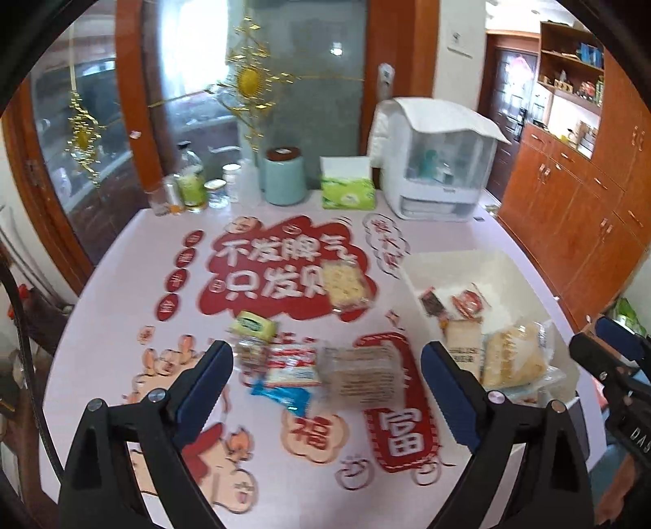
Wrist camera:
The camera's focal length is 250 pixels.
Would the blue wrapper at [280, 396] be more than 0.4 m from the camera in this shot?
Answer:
no
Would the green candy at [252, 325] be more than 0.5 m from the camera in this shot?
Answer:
no
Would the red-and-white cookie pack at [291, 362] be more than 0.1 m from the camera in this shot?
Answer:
yes
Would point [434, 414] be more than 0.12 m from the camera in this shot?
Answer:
yes
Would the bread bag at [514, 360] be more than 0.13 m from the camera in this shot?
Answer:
yes
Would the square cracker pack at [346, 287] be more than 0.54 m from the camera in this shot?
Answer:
no
